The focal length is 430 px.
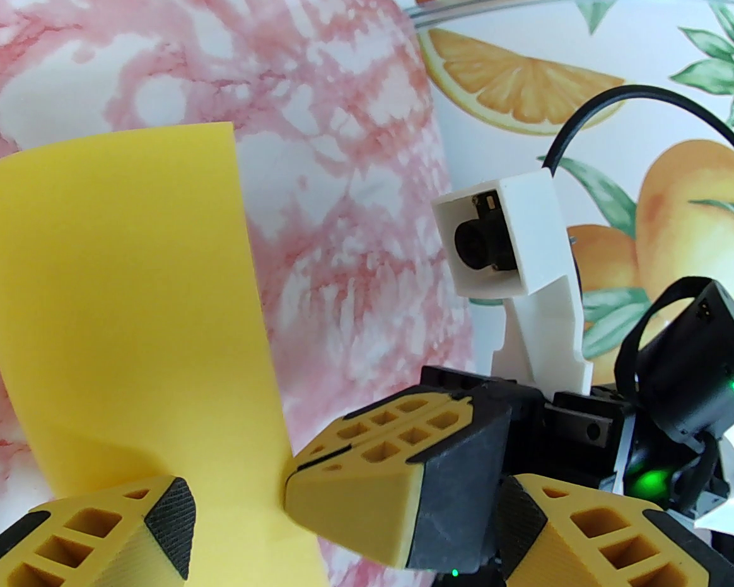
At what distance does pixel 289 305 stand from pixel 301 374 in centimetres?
3.7

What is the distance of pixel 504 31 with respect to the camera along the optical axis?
1.769ft

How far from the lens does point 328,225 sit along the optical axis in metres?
0.260

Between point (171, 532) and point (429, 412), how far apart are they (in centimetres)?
8.9

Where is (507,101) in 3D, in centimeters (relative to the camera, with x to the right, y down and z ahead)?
(21.7, -29.0, 57.4)

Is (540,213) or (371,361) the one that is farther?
(371,361)

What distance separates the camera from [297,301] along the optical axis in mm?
223

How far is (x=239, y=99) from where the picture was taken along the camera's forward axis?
18.9cm

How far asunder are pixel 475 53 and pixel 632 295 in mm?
448

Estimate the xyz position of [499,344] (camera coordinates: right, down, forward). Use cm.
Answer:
(21.0, 8.1, 65.2)

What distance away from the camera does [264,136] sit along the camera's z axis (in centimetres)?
20.6

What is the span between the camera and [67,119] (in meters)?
0.105

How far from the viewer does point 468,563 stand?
0.114 m

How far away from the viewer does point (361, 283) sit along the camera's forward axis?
293mm

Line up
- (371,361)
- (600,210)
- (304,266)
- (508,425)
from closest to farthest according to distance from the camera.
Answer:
(508,425) < (304,266) < (371,361) < (600,210)

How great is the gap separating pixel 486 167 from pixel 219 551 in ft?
2.020

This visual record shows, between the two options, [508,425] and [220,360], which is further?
[508,425]

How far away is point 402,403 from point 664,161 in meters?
0.613

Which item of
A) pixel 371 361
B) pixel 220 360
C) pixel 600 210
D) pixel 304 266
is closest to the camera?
pixel 220 360

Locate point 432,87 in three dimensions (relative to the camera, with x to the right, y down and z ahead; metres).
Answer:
(0.107, -0.322, 0.608)

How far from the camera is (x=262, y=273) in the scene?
0.198 metres

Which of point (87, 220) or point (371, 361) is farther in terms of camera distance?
point (371, 361)

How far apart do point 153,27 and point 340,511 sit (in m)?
0.196
